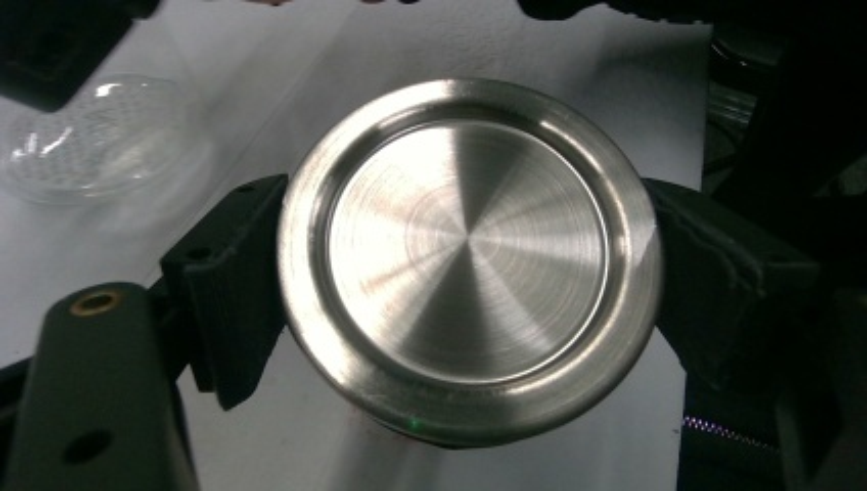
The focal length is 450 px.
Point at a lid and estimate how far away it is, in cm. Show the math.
Pixel: (467, 248)
Endpoints: (279, 262), (659, 262)
Size in the image = 659 − 279 = 380 px
Actual size ≈ 7.1 cm
Depth = focal length × actual size ÷ size in the image = 450 × 7.1 ÷ 380 = 8.4 cm
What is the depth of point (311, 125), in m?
0.21
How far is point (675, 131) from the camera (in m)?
0.23
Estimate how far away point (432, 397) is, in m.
0.07
